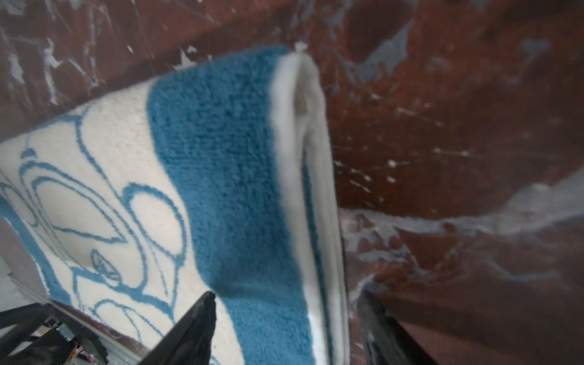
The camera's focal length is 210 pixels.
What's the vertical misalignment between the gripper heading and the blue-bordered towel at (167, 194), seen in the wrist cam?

up 45 mm

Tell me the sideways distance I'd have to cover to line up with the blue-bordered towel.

left 48 mm

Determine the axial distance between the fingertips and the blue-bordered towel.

14 mm

